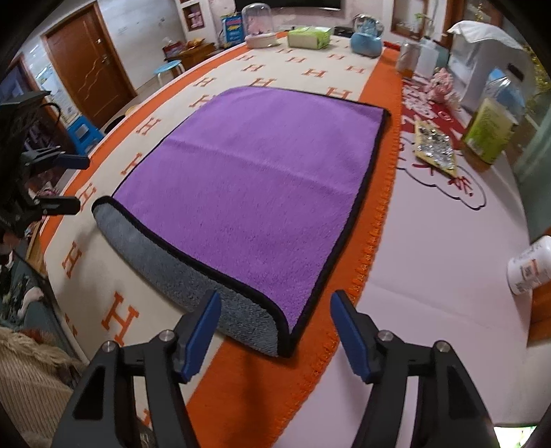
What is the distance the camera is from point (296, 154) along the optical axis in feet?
0.754

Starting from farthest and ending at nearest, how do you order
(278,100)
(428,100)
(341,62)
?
(341,62), (428,100), (278,100)

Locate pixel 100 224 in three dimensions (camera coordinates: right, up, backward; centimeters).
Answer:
(-21.7, 0.3, -19.9)

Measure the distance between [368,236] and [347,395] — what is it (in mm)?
139

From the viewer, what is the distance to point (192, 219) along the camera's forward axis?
7.90 inches

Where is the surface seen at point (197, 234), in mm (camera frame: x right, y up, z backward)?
(-73, -10, -192)

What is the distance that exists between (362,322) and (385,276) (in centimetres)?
9.7

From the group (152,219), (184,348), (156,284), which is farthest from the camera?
(152,219)

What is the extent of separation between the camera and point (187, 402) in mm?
120

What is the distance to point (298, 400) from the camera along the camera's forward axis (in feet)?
0.393

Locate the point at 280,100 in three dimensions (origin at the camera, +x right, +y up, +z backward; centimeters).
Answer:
(0.7, 19.4, -29.4)

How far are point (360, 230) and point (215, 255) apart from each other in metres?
0.132

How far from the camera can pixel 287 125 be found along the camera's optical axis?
25.9cm

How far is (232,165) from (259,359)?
7.74 inches

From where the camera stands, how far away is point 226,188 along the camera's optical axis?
21.6 cm

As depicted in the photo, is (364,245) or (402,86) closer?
(364,245)

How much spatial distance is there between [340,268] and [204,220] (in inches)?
5.24

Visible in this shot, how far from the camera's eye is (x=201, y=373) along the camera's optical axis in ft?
0.441

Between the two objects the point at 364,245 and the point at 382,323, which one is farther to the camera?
the point at 364,245

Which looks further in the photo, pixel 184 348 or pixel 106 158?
pixel 106 158

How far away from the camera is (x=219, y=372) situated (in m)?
0.135

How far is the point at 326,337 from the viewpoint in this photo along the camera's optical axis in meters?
0.144

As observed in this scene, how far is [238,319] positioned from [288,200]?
0.116 metres
